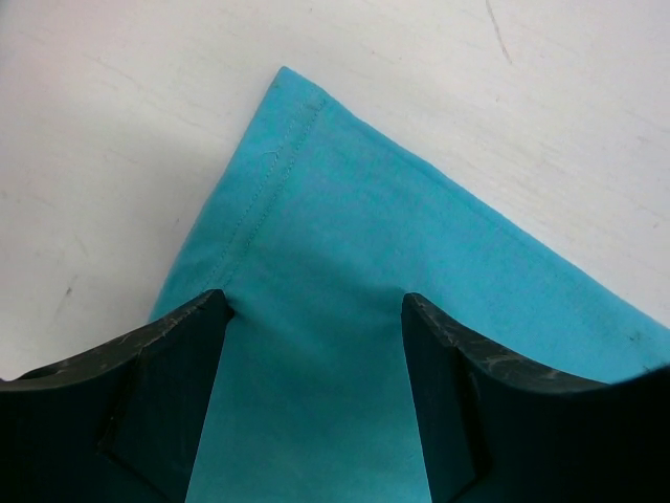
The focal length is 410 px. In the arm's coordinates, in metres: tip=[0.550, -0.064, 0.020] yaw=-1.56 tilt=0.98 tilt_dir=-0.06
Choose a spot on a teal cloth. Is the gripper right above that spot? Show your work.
Teal cloth: pixel (325, 222)
Going straight down, the gripper lands at: (311, 301)
Gap right in the picture ≈ 0.005 m
Gap up in the picture ≈ 0.029 m
Picture right, in the arm's axes = (cos(yaw), sin(yaw)) = (cos(-1.56), sin(-1.56)) = (0.011, -1.000)
Picture up, in the arm's axes = (-sin(yaw), cos(yaw)) = (1.000, 0.011)
Move = gap right · picture right + gap up · picture up = 0.005 · (0.011, -1.000) + 0.029 · (1.000, 0.011) = (0.029, -0.005) m
Goal = tip + move = (0.550, -0.064) + (0.029, -0.005) = (0.579, -0.069) m
Distance to move = √(0.029² + (-0.005)²) = 0.029 m
Lined up (within 0.02 m)? 0.029 ≥ 0.02, so no
